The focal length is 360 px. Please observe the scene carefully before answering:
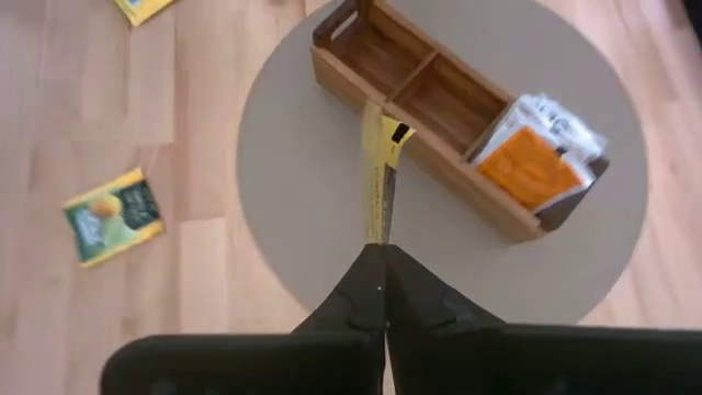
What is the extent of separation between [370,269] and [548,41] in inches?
14.82

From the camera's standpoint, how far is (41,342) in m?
0.30

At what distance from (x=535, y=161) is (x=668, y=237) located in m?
0.17

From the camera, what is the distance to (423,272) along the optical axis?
0.275ft

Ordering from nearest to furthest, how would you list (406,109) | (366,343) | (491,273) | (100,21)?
1. (366,343)
2. (491,273)
3. (406,109)
4. (100,21)

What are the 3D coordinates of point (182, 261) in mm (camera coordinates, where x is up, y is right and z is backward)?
(-54, -146, -312)

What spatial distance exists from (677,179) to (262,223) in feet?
1.24

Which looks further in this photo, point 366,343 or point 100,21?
point 100,21

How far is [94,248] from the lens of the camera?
0.31 metres

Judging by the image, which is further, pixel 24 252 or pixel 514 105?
pixel 24 252

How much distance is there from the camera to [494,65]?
349mm

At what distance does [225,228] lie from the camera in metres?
0.32

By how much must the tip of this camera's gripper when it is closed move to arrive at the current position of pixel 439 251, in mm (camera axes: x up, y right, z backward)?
(-26, 68, -199)

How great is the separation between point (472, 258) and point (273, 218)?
177mm

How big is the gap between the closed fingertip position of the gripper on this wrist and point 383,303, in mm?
40

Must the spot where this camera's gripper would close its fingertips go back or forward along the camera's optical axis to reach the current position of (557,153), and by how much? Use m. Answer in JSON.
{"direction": "forward", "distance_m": 0.142}

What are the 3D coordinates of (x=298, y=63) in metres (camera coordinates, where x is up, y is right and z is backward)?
(0.137, -0.049, -0.353)

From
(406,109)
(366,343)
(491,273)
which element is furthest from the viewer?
(406,109)

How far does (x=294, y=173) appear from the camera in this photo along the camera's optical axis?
32.7 centimetres

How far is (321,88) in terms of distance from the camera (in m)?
0.35

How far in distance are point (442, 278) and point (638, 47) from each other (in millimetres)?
307

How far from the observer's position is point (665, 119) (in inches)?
13.11

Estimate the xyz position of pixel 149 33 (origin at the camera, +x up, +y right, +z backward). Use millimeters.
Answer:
(174, -208, -368)

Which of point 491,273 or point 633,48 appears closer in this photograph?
point 491,273

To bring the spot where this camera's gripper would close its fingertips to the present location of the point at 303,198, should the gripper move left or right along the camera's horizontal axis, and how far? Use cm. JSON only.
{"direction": "left", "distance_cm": 5.1}

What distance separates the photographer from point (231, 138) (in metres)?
0.34

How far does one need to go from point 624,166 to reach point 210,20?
43.1cm
